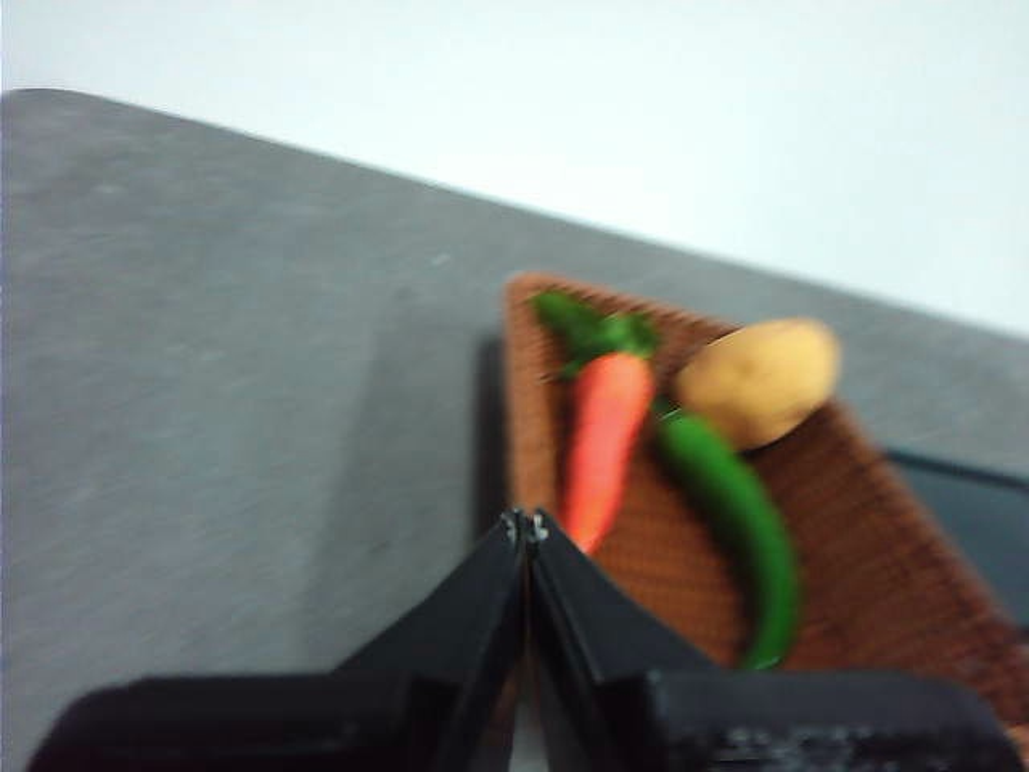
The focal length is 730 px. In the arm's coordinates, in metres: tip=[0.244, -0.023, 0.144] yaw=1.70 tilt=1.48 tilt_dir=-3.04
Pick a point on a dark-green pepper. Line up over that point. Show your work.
Dark-green pepper: pixel (740, 525)
Spot straight below the gripper: below the image
Gap right in the image ~ 0.133 m
Gap up in the image ~ 0.180 m
Image right, in the arm's axes = (cos(yaw), sin(yaw)) = (cos(1.70), sin(1.70)) = (-0.129, 0.992)
Image up, in the arm's axes = (-sin(yaw), cos(yaw)) = (-0.992, -0.129)
Move = gap right * image right + gap up * image up = 0.133 * (-0.129, 0.992) + 0.180 * (-0.992, -0.129) = (-0.196, 0.109) m
Target = tip + move = (0.244, -0.023) + (-0.196, 0.109) = (0.048, 0.086) m
Length of the move = sqrt((-0.196)**2 + 0.109**2) = 0.224 m
Already lined up (within 0.02 m)? 0.224 >= 0.02, so no
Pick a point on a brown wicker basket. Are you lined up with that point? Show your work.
Brown wicker basket: pixel (901, 563)
Spot straight below the gripper: below the image
Gap right in the image ~ 0.197 m
Gap up in the image ~ 0.158 m
Image right, in the arm's axes = (cos(yaw), sin(yaw)) = (cos(1.70), sin(1.70)) = (-0.129, 0.992)
Image up, in the arm's axes = (-sin(yaw), cos(yaw)) = (-0.992, -0.129)
Move = gap right * image right + gap up * image up = 0.197 * (-0.129, 0.992) + 0.158 * (-0.992, -0.129) = (-0.182, 0.175) m
Target = tip + move = (0.244, -0.023) + (-0.182, 0.175) = (0.062, 0.152) m
Length of the move = sqrt((-0.182)**2 + 0.175**2) = 0.252 m
Lined up (within 0.02 m)? 0.252 >= 0.02, so no
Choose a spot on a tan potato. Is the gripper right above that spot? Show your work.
Tan potato: pixel (759, 378)
Spot straight below the gripper: below the image
Gap right in the image ~ 0.145 m
Gap up in the image ~ 0.257 m
Image right, in the arm's axes = (cos(yaw), sin(yaw)) = (cos(1.70), sin(1.70)) = (-0.129, 0.992)
Image up, in the arm's axes = (-sin(yaw), cos(yaw)) = (-0.992, -0.129)
Move = gap right * image right + gap up * image up = 0.145 * (-0.129, 0.992) + 0.257 * (-0.992, -0.129) = (-0.274, 0.111) m
Target = tip + move = (0.244, -0.023) + (-0.274, 0.111) = (-0.030, 0.088) m
Length of the move = sqrt((-0.274)**2 + 0.111**2) = 0.296 m
Lined up (within 0.02 m)? 0.296 >= 0.02, so no
